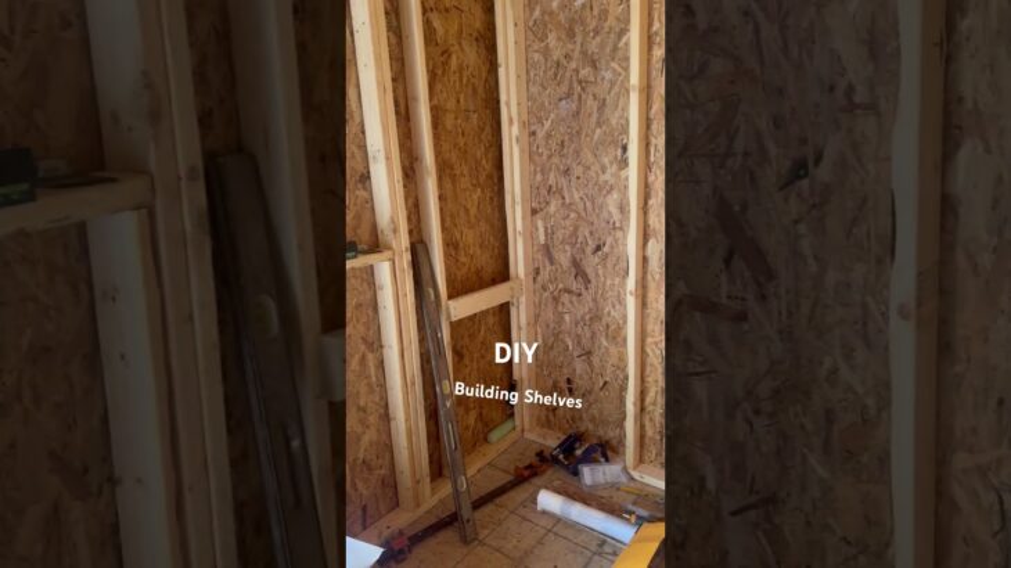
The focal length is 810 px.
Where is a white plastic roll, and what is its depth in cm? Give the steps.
Location: (586, 516)
Edge pixels: (538, 496), (633, 534)
Apparent span = √((633 − 538)² + (534 − 496)²) = 102 px
Physical span ≈ 38.7 cm
Distance = focal length × physical span / apparent span = 810 × 38.7 / 102 = 307.3 cm
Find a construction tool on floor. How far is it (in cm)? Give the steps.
Location: (442, 387)
Edge pixels: (417, 243), (467, 542)
Apparent span = √((467 − 417)² + (542 − 243)²) = 303 px
Physical span ≈ 119.4 cm
Distance = focal length × physical span / apparent span = 810 × 119.4 / 303 = 319.2 cm
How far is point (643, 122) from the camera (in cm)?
313.9
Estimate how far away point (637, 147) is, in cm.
314.3
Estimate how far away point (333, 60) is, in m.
1.439
